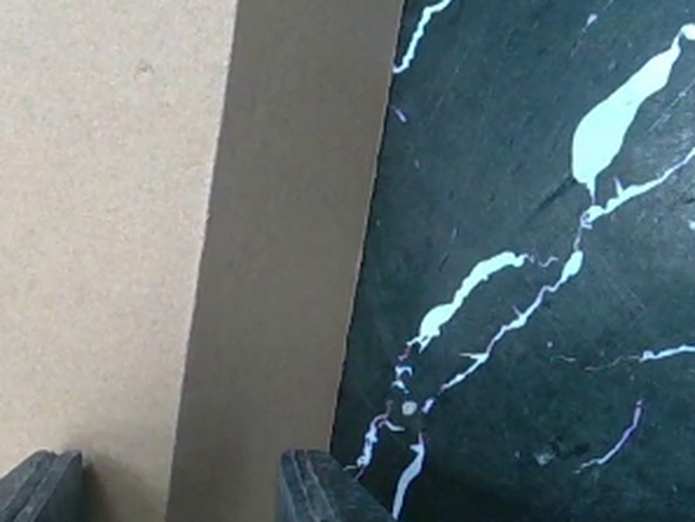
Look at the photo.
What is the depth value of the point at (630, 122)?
That's 17.2 centimetres.
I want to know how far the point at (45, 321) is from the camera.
Roughly 14.5 centimetres from the viewpoint.
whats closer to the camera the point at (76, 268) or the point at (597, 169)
The point at (76, 268) is in front.
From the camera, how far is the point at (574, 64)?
The camera is 17.6 centimetres from the point at (574, 64).
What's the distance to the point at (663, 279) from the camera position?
The camera is 16.8 centimetres from the point at (663, 279).
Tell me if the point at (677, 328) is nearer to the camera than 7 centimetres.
No
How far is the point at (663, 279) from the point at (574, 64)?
Roughly 4.2 centimetres.
